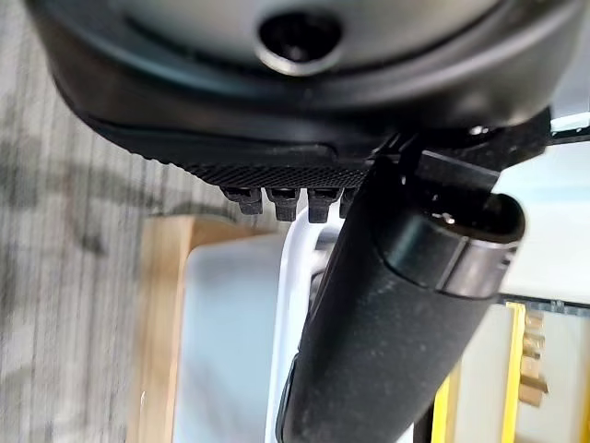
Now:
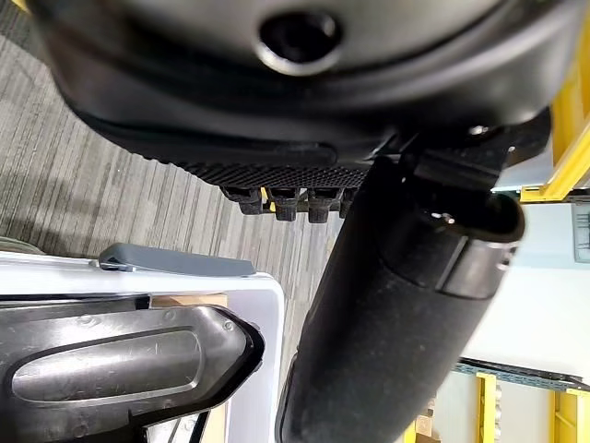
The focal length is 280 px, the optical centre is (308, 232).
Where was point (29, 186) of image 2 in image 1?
hidden
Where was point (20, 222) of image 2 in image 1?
[213, 206]
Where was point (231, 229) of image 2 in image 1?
hidden
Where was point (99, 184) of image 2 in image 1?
hidden
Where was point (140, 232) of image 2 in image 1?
hidden
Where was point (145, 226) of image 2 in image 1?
hidden
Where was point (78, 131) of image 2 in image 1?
hidden
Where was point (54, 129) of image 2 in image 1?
hidden
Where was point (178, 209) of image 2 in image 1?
hidden
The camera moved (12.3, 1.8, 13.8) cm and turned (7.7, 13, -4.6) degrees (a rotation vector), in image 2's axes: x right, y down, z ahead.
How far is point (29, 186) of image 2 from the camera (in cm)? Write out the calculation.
In image 1: hidden, so can't triangulate
Depth by eye ≈ 50.1 cm
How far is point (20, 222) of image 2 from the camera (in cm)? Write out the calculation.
In image 1: (213, 206)
Lens distortion: small
Without the rotation = (213, 206) rotated by (-7.7, -13, 4.6) degrees = (137, 232)
Parallax in x = 137 - 20 = 117 px
Pixels from centre = 137 - 308 = -171 px
Depth = (focal length × move right - pixels from centre × move ahead) / parallax = (280 × 12.3 - (-171) × 13.8) / 117 = (3444 - (-2359.8)) / 117 = 5803.8 / 117 = 49.6 cm
